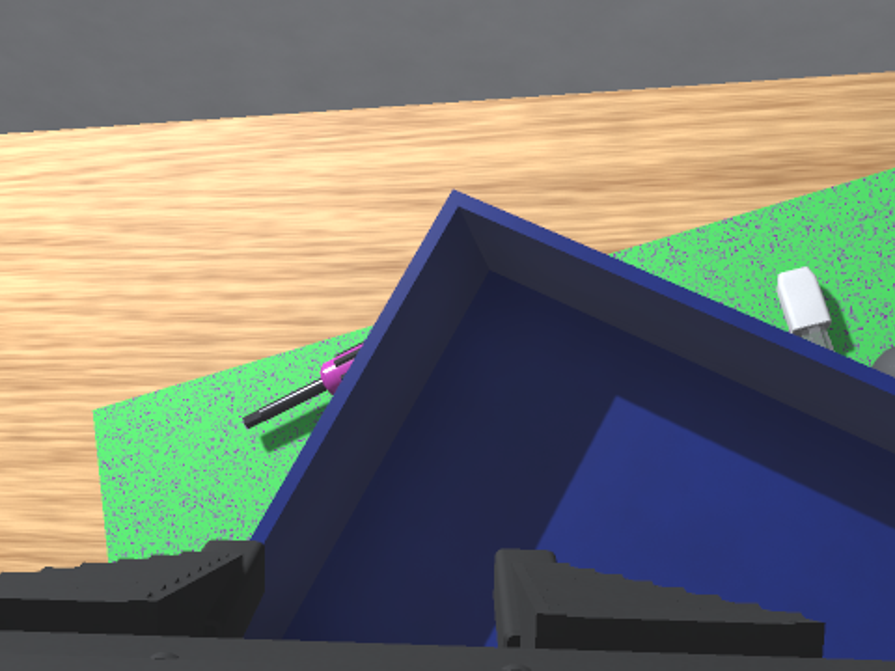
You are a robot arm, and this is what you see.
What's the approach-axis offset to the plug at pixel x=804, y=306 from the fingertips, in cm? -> It's 33.5 centimeters.
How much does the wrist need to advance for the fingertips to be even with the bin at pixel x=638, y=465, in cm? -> Approx. 32.8 centimeters.
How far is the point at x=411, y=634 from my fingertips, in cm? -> About 35.1 centimeters.
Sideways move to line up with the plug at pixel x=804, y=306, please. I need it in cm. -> Looks like 17.7 centimeters to the right.
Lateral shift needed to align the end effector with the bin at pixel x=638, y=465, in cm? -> That's 9.9 centimeters to the right.
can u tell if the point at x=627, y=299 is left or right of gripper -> I'd say right.
